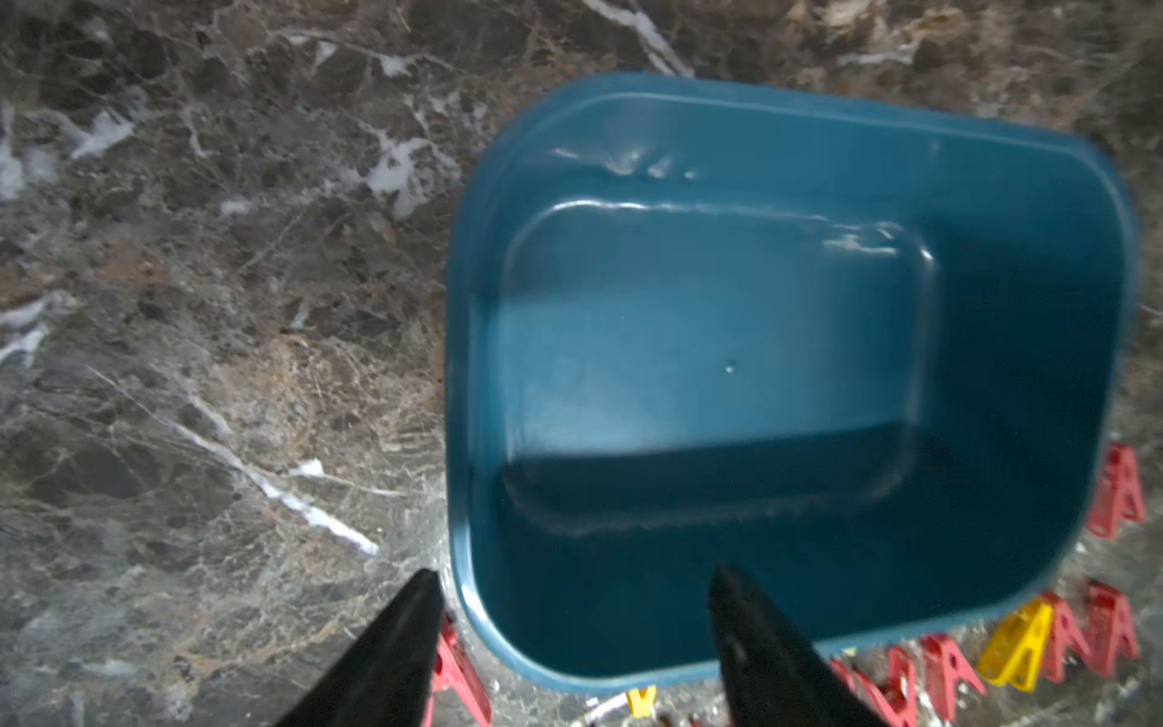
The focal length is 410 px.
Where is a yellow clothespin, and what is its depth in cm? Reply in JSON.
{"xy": [1011, 660], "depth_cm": 24.8}
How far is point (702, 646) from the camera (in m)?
0.138
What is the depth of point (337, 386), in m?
0.159
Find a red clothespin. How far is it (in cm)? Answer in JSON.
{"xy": [947, 664], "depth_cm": 23.7}
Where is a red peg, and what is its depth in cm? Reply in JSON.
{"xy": [1056, 649], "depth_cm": 25.8}
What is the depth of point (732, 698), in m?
0.085
